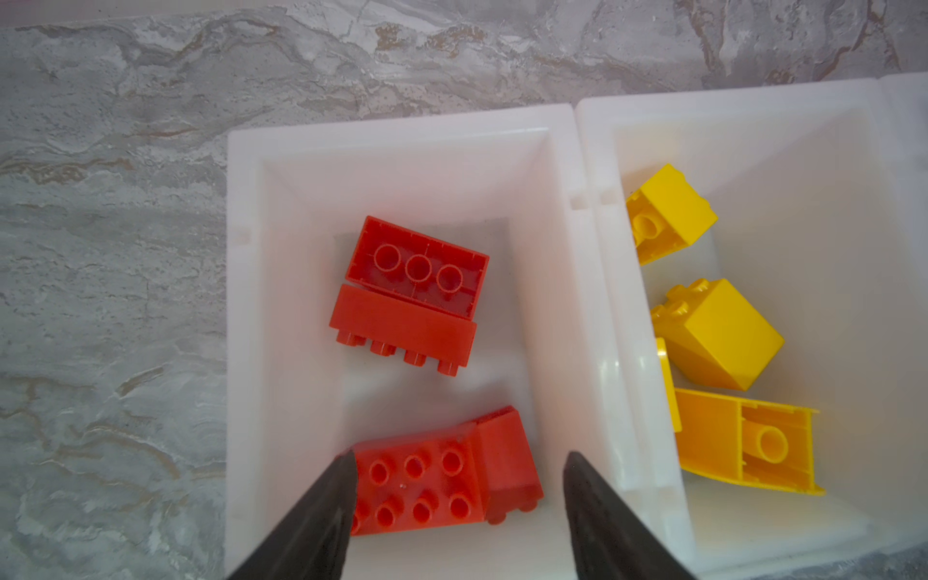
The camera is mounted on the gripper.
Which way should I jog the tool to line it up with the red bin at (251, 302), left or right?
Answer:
left
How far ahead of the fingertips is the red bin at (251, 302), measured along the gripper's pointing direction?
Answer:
2.7cm in the pointing direction.
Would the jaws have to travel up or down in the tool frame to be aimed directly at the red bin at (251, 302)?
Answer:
Move the gripper up.
